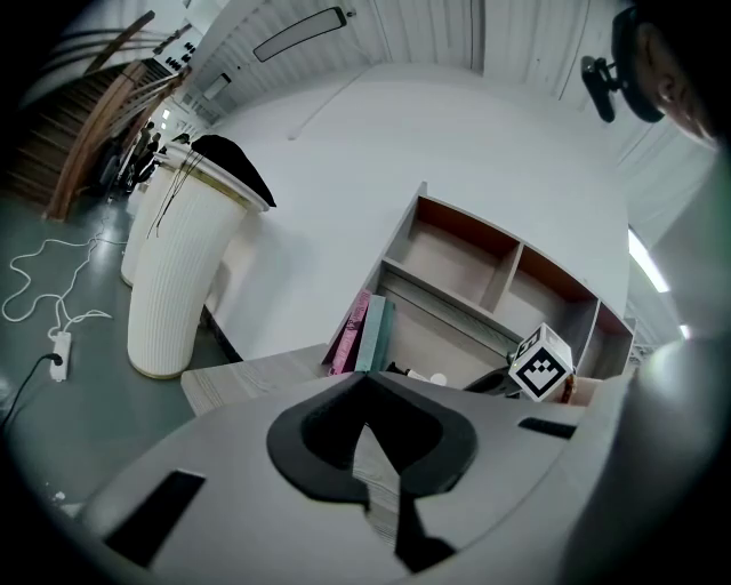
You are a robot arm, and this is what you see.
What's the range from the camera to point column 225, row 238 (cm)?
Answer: 46.4 cm.
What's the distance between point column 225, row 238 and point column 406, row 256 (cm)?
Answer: 59.9 cm.
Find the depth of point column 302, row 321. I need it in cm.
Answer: 62.5 cm.
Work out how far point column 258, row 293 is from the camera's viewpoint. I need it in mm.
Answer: 720 mm.
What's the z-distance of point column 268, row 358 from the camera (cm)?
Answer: 34.2 cm.
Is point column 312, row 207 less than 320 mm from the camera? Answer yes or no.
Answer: No.
